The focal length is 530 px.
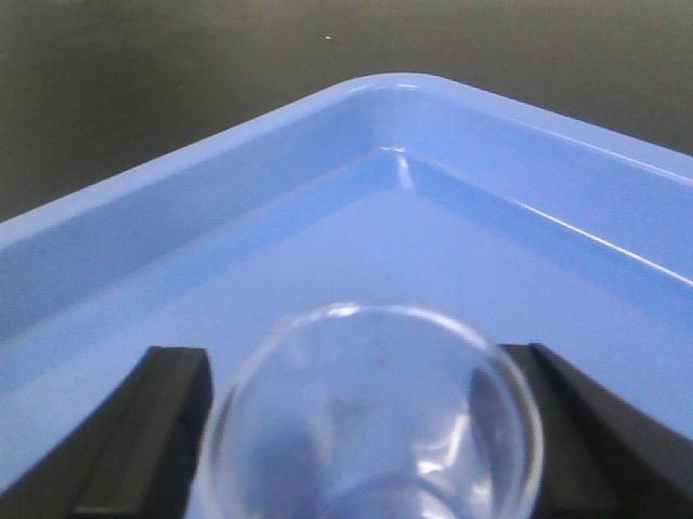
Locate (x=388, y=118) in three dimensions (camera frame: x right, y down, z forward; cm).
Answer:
(1.9, -5.5, 24.0)

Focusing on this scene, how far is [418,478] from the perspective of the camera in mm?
116

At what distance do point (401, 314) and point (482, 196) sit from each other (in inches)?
4.52

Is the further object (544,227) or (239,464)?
(544,227)

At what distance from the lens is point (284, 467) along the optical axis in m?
0.122

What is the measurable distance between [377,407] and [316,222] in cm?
11.9

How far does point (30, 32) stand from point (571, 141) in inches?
18.51

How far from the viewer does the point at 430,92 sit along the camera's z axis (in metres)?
0.235

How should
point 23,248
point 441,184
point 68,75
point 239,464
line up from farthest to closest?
point 68,75 → point 441,184 → point 23,248 → point 239,464

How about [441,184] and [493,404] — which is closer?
[493,404]

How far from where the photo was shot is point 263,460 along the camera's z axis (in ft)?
0.379

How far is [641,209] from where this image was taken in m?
0.185

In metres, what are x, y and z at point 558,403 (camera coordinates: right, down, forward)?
(0.036, 0.028, 0.092)

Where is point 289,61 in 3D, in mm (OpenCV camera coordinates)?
(-40, -129, 386)

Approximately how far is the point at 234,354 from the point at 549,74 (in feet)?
0.907

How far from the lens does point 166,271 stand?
0.204 meters

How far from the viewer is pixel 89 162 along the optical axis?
281 millimetres

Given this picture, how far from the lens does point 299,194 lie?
0.746 ft

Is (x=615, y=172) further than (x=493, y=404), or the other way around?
(x=615, y=172)

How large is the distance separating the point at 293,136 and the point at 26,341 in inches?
4.83

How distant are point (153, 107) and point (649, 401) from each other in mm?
301

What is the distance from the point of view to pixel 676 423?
14.9 cm

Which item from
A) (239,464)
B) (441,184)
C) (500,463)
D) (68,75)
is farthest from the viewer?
(68,75)
